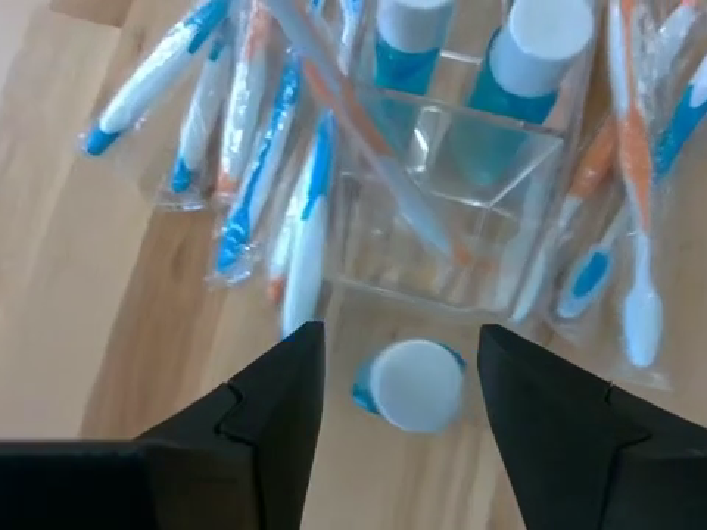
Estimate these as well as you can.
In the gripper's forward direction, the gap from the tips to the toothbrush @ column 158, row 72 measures 12.8 centimetres.
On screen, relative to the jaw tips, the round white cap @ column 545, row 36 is higher.
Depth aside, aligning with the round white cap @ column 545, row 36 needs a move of 4.3 centimetres to the right and 7.2 centimetres up.
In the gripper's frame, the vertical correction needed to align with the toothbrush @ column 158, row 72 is 6.5 centimetres up.
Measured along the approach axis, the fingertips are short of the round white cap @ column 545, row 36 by 5.2 centimetres.
